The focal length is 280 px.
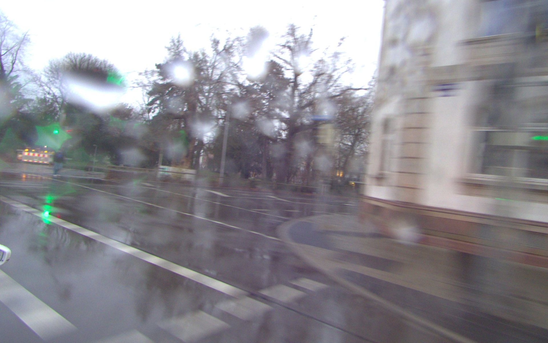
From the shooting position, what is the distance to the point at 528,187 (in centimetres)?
677

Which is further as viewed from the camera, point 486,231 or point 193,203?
point 193,203

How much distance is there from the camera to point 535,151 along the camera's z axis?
696cm

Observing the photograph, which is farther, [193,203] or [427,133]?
[193,203]

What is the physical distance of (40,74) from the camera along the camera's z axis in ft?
148

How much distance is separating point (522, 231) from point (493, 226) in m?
0.57

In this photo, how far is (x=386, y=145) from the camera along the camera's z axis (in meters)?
10.7

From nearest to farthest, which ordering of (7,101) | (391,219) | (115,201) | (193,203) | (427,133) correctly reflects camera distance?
(427,133), (391,219), (115,201), (193,203), (7,101)

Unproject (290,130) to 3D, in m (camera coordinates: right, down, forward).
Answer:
(1.68, -5.32, 31.75)

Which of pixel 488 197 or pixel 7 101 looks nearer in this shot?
pixel 488 197

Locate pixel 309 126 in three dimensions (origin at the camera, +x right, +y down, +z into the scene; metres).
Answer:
(3.60, -5.31, 29.31)

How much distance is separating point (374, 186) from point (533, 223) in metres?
4.91

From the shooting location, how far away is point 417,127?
26.8ft

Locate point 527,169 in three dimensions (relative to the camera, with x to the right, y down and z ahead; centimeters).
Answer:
(628, -23, 702)

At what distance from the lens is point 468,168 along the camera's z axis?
7534mm

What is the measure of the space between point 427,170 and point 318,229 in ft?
11.5

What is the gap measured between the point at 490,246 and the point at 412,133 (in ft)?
11.3

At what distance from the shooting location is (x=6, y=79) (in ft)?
117

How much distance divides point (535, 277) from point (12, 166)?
39042 millimetres

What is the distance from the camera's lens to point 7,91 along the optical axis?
115 feet

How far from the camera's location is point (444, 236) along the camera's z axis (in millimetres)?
7708

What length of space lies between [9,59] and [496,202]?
53.4m

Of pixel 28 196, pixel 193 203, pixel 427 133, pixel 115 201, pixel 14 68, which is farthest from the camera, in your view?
pixel 14 68
